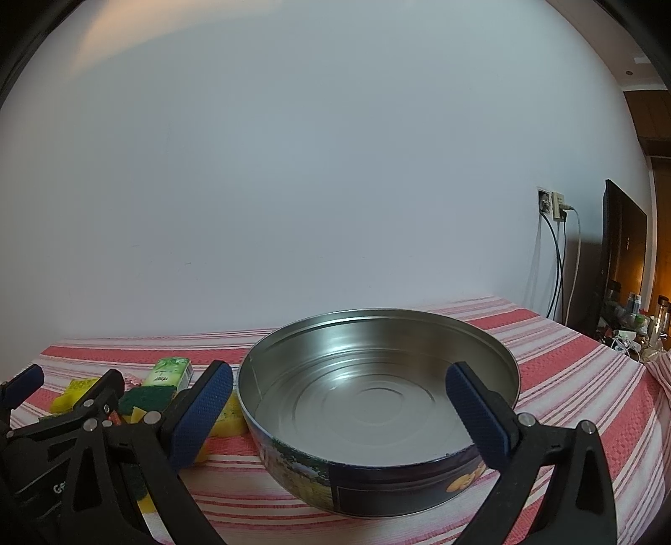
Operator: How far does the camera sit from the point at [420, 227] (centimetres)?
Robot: 45.2 centimetres
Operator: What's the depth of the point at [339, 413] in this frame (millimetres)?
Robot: 234 millimetres
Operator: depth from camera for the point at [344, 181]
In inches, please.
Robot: 16.1 inches
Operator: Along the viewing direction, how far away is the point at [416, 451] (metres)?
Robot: 0.180 metres
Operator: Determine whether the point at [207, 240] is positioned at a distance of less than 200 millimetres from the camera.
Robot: no
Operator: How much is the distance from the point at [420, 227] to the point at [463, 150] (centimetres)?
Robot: 19.8 centimetres
